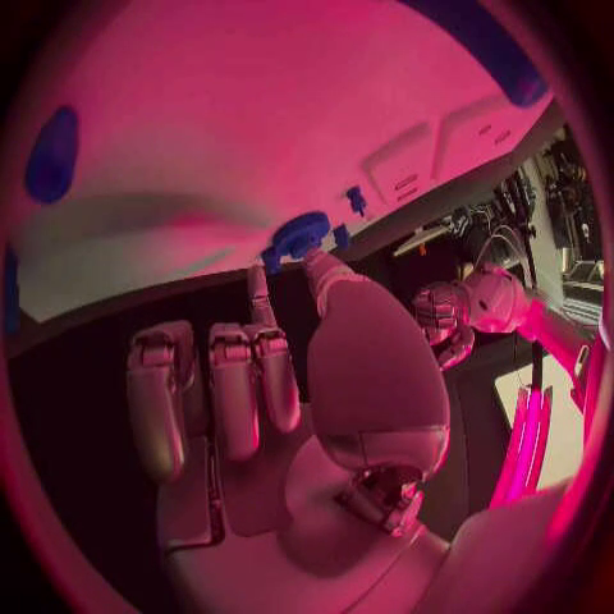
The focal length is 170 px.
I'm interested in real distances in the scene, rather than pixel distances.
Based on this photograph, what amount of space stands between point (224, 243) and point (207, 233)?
0.025 m

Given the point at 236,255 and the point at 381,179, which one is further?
the point at 236,255

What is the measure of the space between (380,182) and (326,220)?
0.058m

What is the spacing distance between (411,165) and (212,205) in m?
0.150

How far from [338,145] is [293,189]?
3.9 centimetres

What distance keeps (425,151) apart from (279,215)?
0.413 feet

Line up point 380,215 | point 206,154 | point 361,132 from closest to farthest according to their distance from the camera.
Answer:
point 206,154
point 361,132
point 380,215

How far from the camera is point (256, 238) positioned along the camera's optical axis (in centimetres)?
15.2

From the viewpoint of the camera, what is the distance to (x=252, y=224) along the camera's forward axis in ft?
0.413

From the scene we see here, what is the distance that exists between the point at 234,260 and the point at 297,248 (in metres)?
0.067

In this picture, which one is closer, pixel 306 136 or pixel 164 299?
pixel 306 136

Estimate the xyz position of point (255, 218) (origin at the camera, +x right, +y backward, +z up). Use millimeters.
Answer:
(-35, -119, 53)

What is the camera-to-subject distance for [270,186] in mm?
94

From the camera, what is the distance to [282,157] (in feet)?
0.249

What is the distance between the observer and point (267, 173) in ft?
0.270

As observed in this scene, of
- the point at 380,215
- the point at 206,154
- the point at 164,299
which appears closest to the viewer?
the point at 206,154

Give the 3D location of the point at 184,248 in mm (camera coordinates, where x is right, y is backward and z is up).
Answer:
(-86, -106, 34)

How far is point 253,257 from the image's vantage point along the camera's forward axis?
192mm

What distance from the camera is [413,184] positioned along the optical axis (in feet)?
0.480

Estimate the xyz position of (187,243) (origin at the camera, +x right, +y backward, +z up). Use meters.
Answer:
(-0.081, -0.103, 0.036)

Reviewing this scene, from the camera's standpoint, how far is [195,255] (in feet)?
0.399

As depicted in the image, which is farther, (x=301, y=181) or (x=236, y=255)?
(x=236, y=255)

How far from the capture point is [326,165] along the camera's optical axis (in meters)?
0.095
